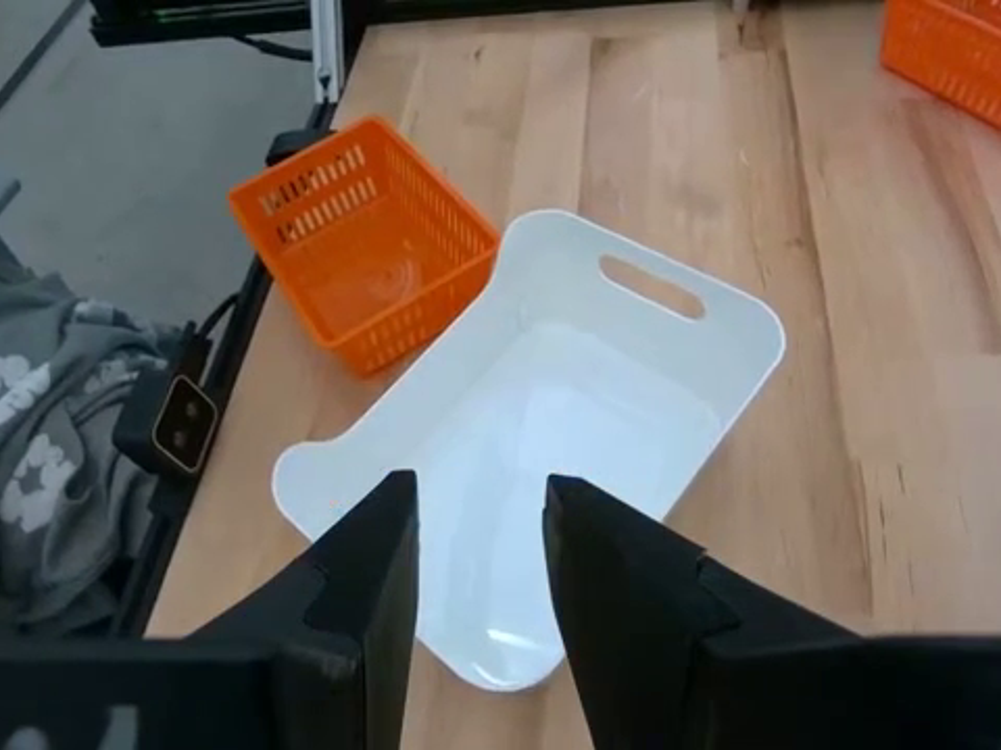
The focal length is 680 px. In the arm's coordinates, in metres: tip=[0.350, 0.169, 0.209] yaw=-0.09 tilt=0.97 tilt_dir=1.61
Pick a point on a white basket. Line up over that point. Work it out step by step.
White basket: pixel (589, 386)
Where the gripper would land: (547, 707)
Gap right in the image ≈ 0.038 m
Gap up in the image ≈ 0.156 m
Image right, in the arm's axes = (cos(yaw), sin(yaw)) = (cos(-0.09), sin(-0.09)) = (0.996, -0.090)
Image up, in the arm's axes = (-sin(yaw), cos(yaw)) = (0.090, 0.996)
Move = gap right × image right + gap up × image up = 0.038 × (0.996, -0.090) + 0.156 × (0.090, 0.996) = (0.052, 0.152) m
New position = tip + move = (0.350, 0.169) + (0.052, 0.152) = (0.402, 0.321) m
Distance to move = √(0.052² + 0.152²) = 0.161 m
Lined up to begin with (within 0.02 m)? 0.161 ≥ 0.02, so no
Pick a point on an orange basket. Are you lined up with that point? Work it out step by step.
Orange basket: pixel (376, 246)
Where the gripper would land: (547, 707)
Gap right in the image ≈ -0.085 m
Gap up in the image ≈ 0.283 m
Image right, in the arm's axes = (cos(yaw), sin(yaw)) = (cos(-0.09), sin(-0.09)) = (0.996, -0.090)
Image up, in the arm's axes = (-sin(yaw), cos(yaw)) = (0.090, 0.996)
Move = gap right × image right + gap up × image up = -0.085 × (0.996, -0.090) + 0.283 × (0.090, 0.996) = (-0.059, 0.290) m
New position = tip + move = (0.350, 0.169) + (-0.059, 0.290) = (0.291, 0.459) m
Distance to move = √((-0.059)² + 0.290²) = 0.296 m
Lined up (within 0.02 m)? 0.296 ≥ 0.02, so no
